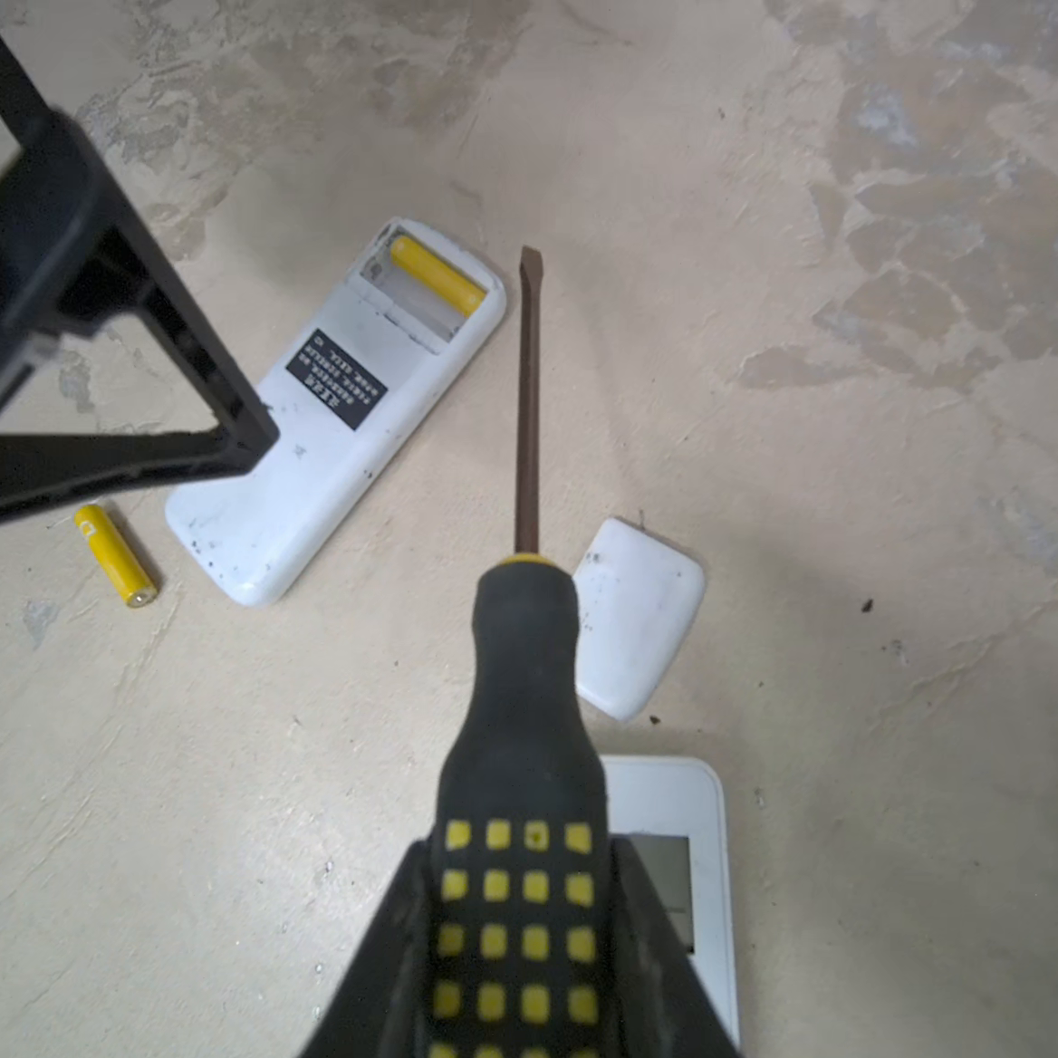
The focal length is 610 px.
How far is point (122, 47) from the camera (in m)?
0.29
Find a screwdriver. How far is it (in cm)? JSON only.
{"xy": [518, 990], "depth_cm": 6.7}
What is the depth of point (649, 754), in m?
0.17
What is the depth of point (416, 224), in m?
0.21
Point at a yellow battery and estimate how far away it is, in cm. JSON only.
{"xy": [415, 258], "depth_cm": 21.2}
